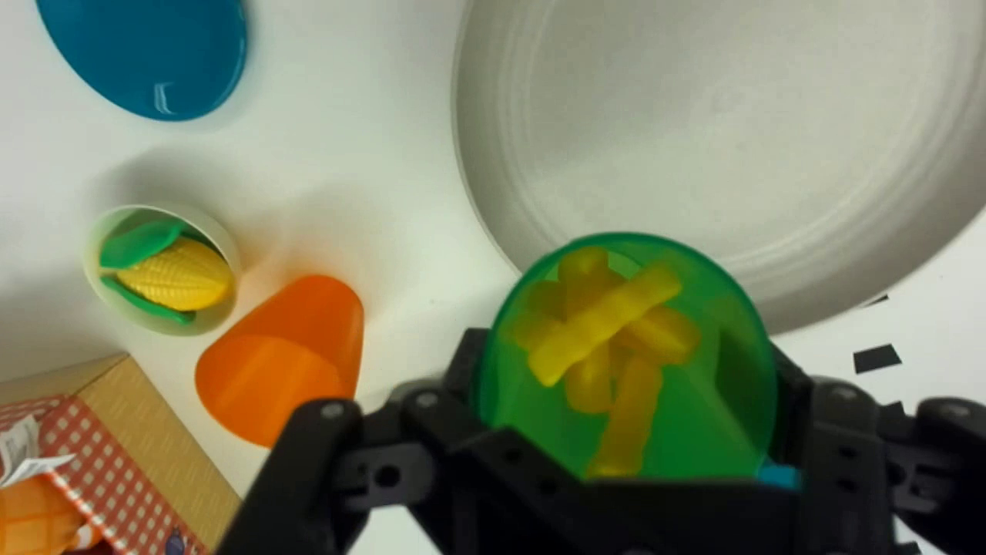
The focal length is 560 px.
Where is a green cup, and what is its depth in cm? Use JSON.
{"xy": [693, 438], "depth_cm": 15.0}
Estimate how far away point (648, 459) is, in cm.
15.1
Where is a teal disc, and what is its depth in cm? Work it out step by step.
Location: (155, 62)
Edges: (65, 60), (245, 60)
Size in pixels = 245 - 65 = 180 px
True size ≈ 8.9 cm
Distance from the camera = focal length * true size / size in pixels = 560 * 8.9 / 180 = 27.7 cm
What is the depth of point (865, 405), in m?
0.116
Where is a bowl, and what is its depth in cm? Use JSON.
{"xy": [161, 210], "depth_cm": 28.6}
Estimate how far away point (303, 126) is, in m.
0.292
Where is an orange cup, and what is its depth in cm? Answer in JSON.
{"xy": [282, 354], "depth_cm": 27.6}
